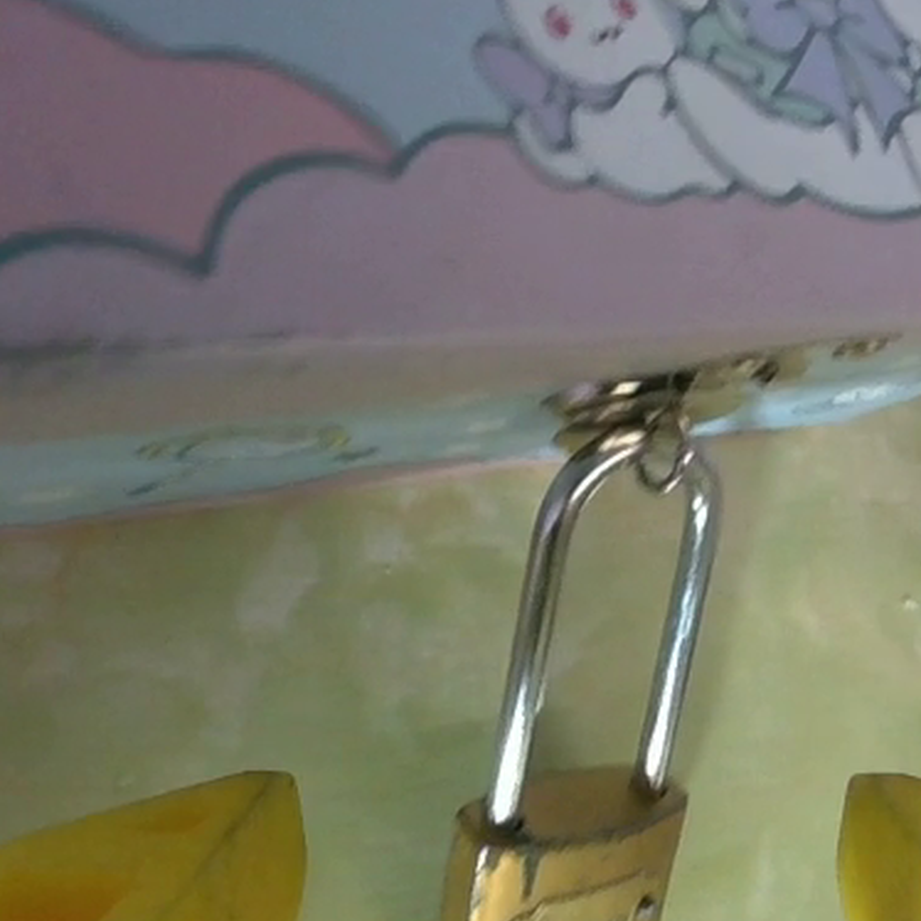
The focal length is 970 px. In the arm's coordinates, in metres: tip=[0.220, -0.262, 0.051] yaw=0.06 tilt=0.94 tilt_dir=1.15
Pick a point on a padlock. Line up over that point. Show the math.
Padlock: pixel (555, 907)
Spot straight below the gripper: (490, 759)
Gap right in the image ≈ 0.011 m
Gap up in the image ≈ -0.016 m
Image right, in the arm's axes = (cos(yaw), sin(yaw)) = (cos(0.06), sin(0.06)) = (0.998, 0.060)
Image up, in the arm's axes = (-sin(yaw), cos(yaw)) = (-0.060, 0.998)
Move = gap right × image right + gap up × image up = 0.011 × (0.998, 0.060) + (-0.016) × (-0.060, 0.998) = (0.012, -0.015) m
Goal = tip + move = (0.220, -0.262) + (0.012, -0.015) = (0.232, -0.277) m
Length of the move = √(0.012² + (-0.015)²) = 0.019 m
Lined up before the move (within 0.02 m)? 0.019 < 0.02, so yes
